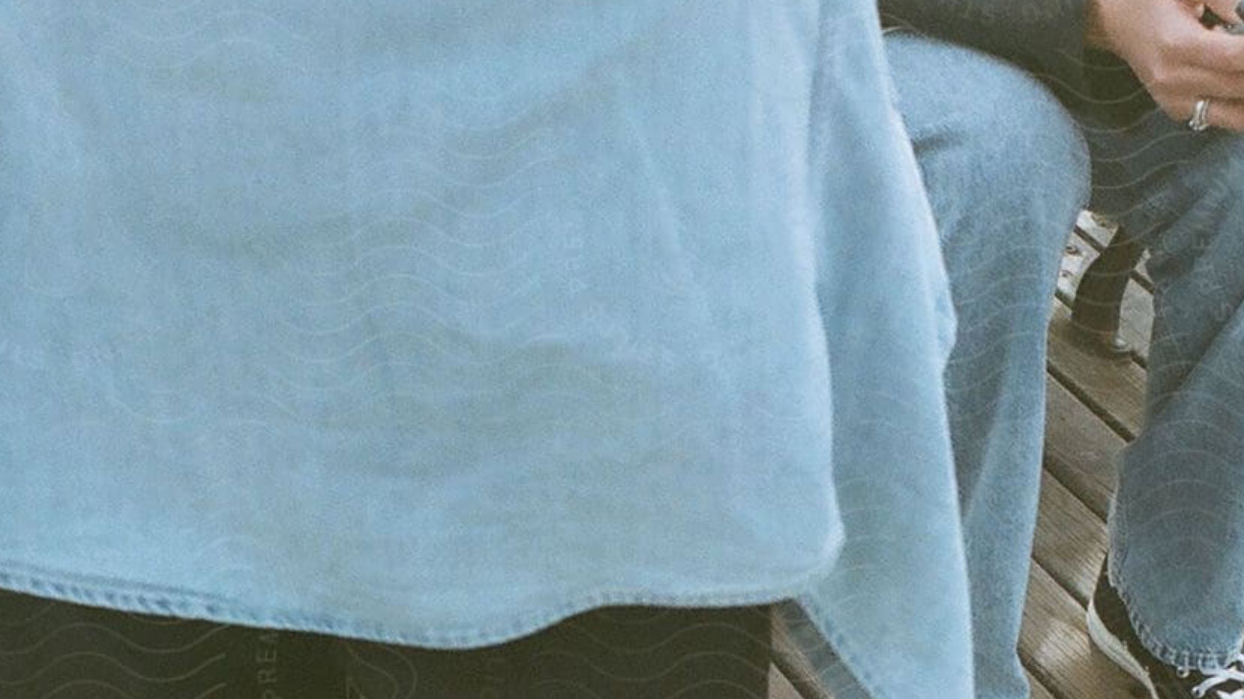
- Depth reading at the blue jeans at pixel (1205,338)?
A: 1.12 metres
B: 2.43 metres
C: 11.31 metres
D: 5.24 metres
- B
